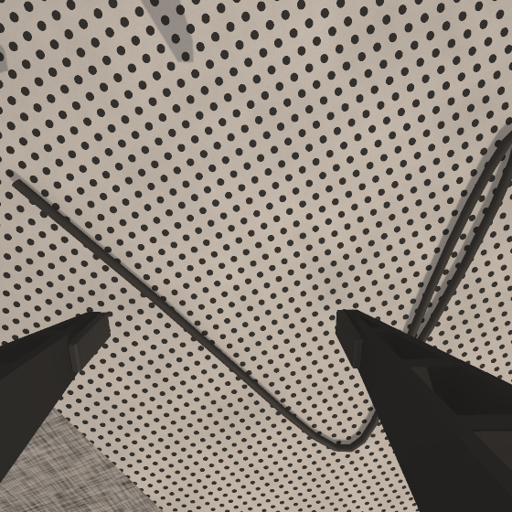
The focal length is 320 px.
Measured against the claw, point (135, 59) lies left.
The gap between the jaw tips and point (160, 458) is about 18.8 centimetres.
The along-axis distance from the fingertips to point (135, 59) works out to 7.3 centimetres.
